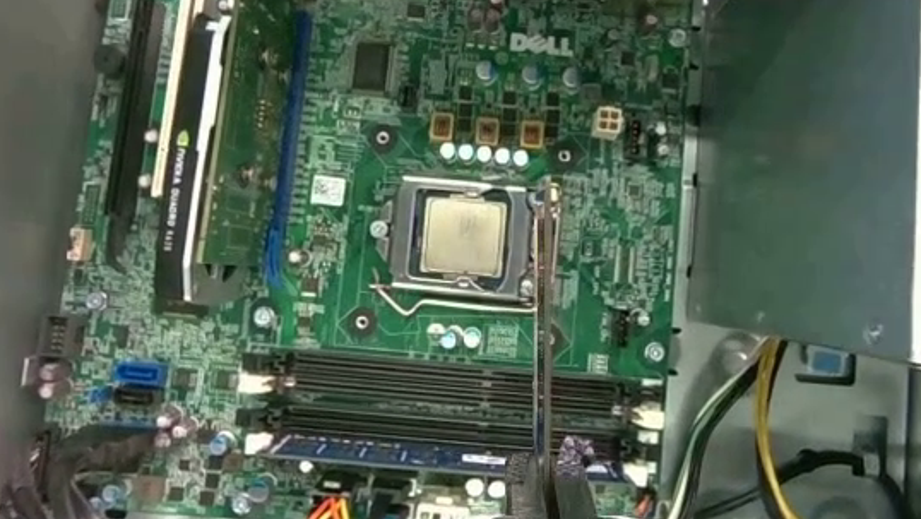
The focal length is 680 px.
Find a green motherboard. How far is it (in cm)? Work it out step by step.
Location: (468, 86)
Edges: (86, 154), (677, 228)
Size in the image = sqrt((677 - 86)^2 + (228 - 154)^2) = 596 px
True size: about 24.2 cm
Distance = focal length * true size / size in the image = 680 * 24.2 / 596 = 27.6 cm
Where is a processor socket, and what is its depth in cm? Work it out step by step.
Location: (457, 240)
Edges: (453, 293), (463, 182)
Size in the image = sqrt((463 - 453)^2 + (293 - 182)^2) = 111 px
True size: about 4.4 cm
Distance = focal length * true size / size in the image = 680 * 4.4 / 111 = 27.0 cm
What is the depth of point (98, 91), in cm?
27.4
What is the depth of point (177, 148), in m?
0.205
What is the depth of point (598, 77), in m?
0.286
